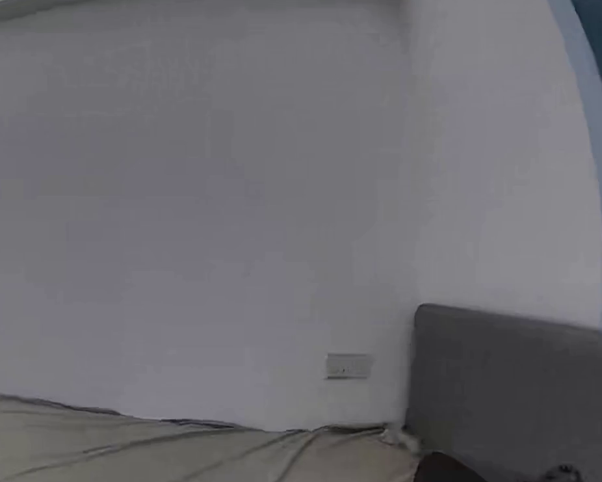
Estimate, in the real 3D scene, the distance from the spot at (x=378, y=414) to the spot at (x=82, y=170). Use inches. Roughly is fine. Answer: The distance is about 60 inches.
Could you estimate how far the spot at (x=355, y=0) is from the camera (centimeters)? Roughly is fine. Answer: It's 153 centimeters away.
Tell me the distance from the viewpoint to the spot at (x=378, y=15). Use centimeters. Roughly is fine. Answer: It's roughly 154 centimeters from the lens.
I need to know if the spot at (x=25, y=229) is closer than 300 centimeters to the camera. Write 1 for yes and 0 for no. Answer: 1
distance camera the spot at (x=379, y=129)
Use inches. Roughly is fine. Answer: The depth is 58 inches.
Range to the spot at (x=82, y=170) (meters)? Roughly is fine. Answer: Around 1.27 meters.
